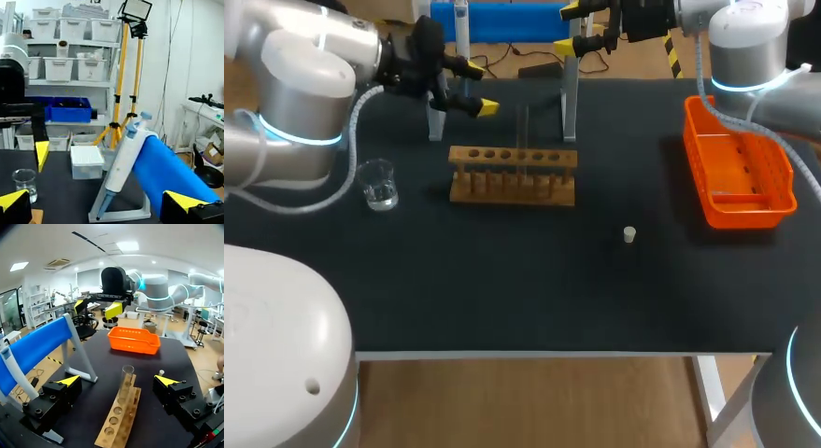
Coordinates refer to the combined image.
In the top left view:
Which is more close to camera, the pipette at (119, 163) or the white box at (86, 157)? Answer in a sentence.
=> Checking the pipette at (119, 163) against the white box at (86, 157), the one with less depth is the pipette.
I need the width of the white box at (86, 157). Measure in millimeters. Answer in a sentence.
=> The physical width of the white box at (86, 157) comes out to 108 millimeters.
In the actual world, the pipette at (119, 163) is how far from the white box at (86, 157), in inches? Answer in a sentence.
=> The pipette at (119, 163) and the white box at (86, 157) sit about 13.2 inches from each other.
